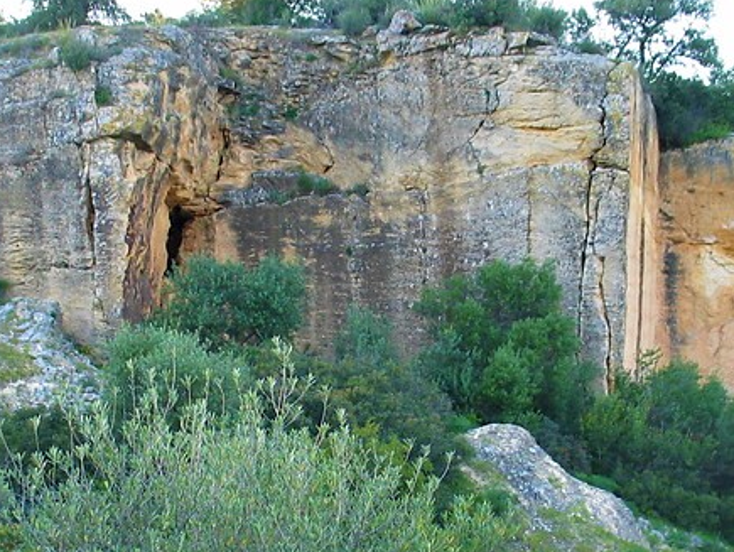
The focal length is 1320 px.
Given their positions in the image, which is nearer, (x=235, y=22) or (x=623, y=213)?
(x=623, y=213)

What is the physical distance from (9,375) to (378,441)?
7106 mm

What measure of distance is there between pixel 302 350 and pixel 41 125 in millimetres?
5874

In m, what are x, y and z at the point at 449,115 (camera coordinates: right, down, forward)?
(1.43, -2.78, 23.11)

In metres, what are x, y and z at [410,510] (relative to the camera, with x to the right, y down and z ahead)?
(0.31, 1.65, 9.26)

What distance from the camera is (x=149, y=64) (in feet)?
72.8

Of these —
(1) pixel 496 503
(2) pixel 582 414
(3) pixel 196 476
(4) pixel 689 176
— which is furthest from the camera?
(4) pixel 689 176

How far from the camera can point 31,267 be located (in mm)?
21606

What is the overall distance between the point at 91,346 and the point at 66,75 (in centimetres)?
476

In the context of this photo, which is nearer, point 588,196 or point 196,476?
point 196,476

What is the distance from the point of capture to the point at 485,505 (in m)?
10.6

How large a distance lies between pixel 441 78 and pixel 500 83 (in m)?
1.07

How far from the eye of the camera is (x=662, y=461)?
19195 millimetres

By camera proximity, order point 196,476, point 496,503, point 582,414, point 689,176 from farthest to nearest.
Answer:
1. point 689,176
2. point 582,414
3. point 496,503
4. point 196,476

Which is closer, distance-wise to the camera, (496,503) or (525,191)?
(496,503)

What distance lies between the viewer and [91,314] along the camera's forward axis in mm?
21044

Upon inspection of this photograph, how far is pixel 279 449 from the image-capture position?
8816mm

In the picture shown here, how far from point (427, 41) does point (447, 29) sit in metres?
0.41

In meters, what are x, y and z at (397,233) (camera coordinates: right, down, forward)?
(0.52, -0.72, 22.82)

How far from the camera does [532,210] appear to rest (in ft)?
73.1

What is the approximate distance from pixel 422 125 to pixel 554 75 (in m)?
2.41

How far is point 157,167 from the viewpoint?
2205 cm

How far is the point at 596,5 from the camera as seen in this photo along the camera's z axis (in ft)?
84.2
